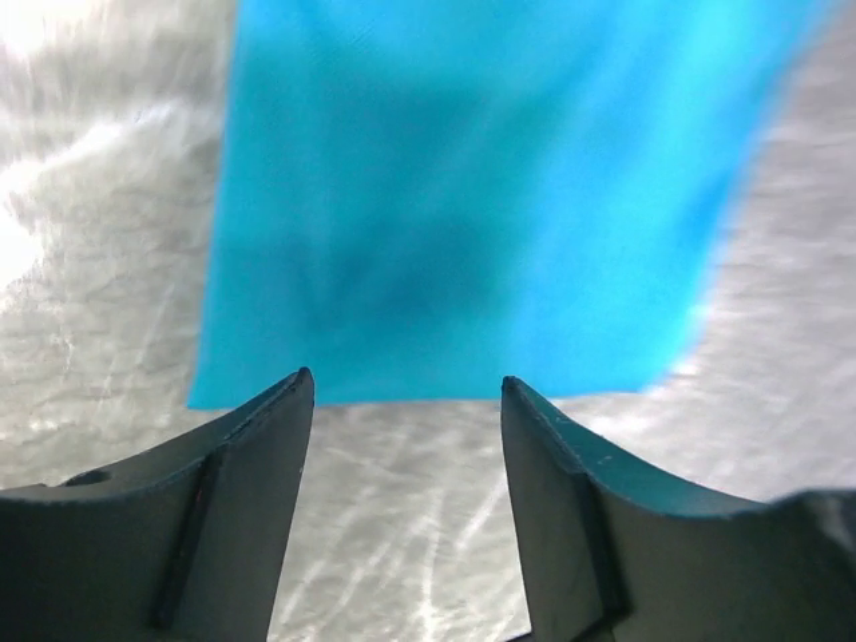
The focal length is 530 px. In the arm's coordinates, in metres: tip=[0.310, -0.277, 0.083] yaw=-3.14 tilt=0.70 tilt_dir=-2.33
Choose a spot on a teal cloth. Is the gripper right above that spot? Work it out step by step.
Teal cloth: at (476, 190)
Going straight down, the gripper lands at: (335, 319)
Offset right in the picture ~ 0.054 m
Offset up in the picture ~ 0.045 m
Picture right, in the arm's axes = (cos(yaw), sin(yaw)) = (cos(-3.14), sin(-3.14)) = (-1.000, -0.002)
Picture up, in the arm's axes = (-sin(yaw), cos(yaw)) = (0.002, -1.000)
Move = offset right * picture right + offset up * picture up = 0.054 * (-1.000, -0.002) + 0.045 * (0.002, -1.000) = (-0.054, -0.045) m
New position = tip + move = (0.310, -0.277) + (-0.054, -0.045) = (0.256, -0.322) m
Distance to move = sqrt((-0.054)**2 + (-0.045)**2) = 0.070 m
Lined up (within 0.02 m)? 0.070 >= 0.02, so no
